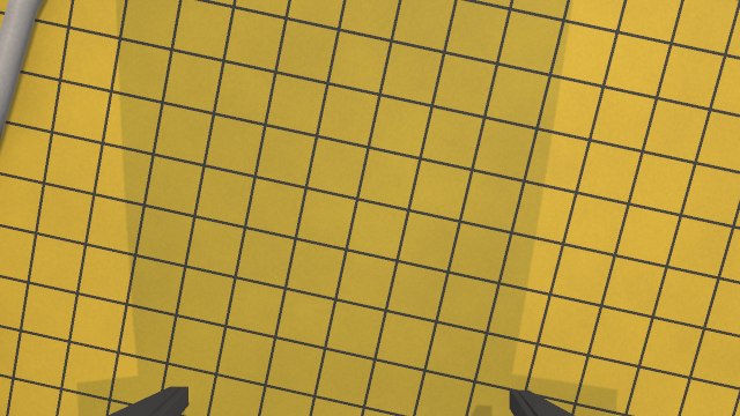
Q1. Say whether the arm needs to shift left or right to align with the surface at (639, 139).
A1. Right

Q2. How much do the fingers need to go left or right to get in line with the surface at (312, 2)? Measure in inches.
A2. 0.4 inches to the left

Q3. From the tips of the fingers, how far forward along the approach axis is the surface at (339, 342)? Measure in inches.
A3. 0.4 inches

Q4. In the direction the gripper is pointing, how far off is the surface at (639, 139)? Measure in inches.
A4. 0.3 inches

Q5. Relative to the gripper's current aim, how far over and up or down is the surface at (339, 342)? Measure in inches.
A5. 0.1 inches to the left, 0.4 inches up

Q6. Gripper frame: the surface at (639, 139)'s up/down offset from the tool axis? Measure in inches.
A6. 2.7 inches up

